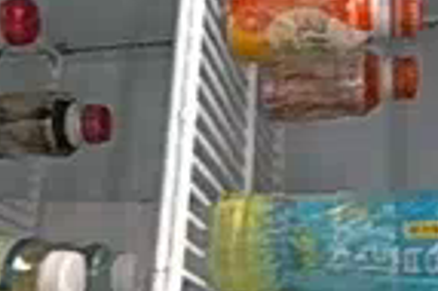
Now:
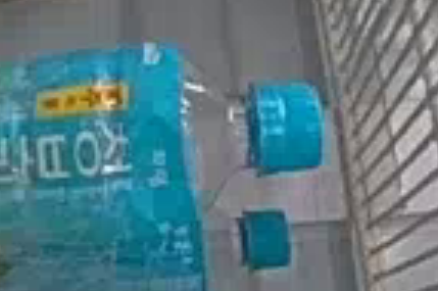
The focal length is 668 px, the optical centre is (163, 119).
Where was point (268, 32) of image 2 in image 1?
out of view
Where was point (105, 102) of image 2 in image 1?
out of view
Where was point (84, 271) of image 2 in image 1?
out of view
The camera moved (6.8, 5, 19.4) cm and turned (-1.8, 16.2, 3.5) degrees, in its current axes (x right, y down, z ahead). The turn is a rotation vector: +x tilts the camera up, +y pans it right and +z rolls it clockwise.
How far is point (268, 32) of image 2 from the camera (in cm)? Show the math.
In image 1: out of view, so can't triangulate
Depth ≈ 53.7 cm
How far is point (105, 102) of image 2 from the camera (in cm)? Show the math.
In image 1: out of view, so can't triangulate
Depth ≈ 20.6 cm
